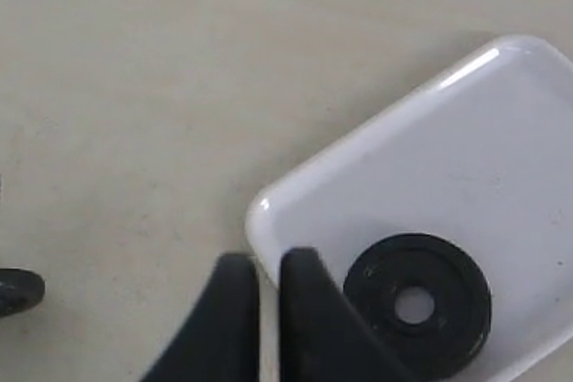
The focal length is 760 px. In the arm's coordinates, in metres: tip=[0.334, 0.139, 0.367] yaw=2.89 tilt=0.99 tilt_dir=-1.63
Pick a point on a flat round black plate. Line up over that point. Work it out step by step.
Flat round black plate: pixel (418, 306)
Spot straight below the gripper: below the image
Error right in the image ≈ 0.004 m
Error up in the image ≈ 0.129 m
Image right, in the arm's axes = (cos(yaw), sin(yaw)) = (cos(2.89), sin(2.89)) = (-0.969, 0.249)
Image up, in the arm's axes = (-sin(yaw), cos(yaw)) = (-0.249, -0.969)
Move = error right * image right + error up * image up = 0.004 * (-0.969, 0.249) + 0.129 * (-0.249, -0.969) = (-0.036, -0.124) m
Goal = tip + move = (0.334, 0.139) + (-0.036, -0.124) = (0.298, 0.015) m
Length of the move = sqrt((-0.036)^2 + (-0.124)^2) = 0.129 m
Lined up already (within 0.02 m)? 0.129 >= 0.02, so no
